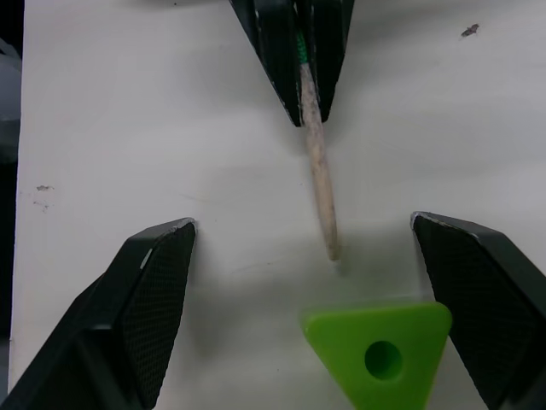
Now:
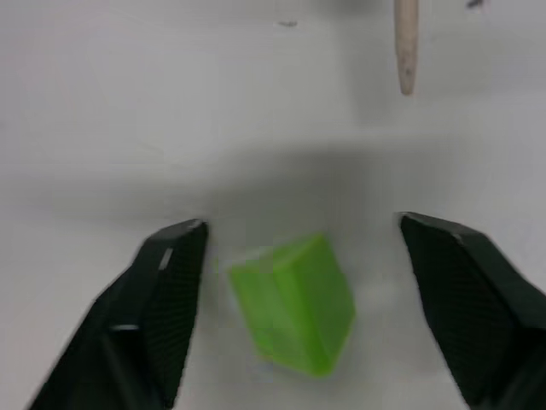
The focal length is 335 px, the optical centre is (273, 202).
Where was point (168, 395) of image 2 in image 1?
on the gripper
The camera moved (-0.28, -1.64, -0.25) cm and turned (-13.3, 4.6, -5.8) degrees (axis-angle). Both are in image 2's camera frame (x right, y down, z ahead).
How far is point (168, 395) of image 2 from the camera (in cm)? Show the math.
Match in image 1: it moves with the camera, so can't triangulate
Depth by eye: about 7.0 cm
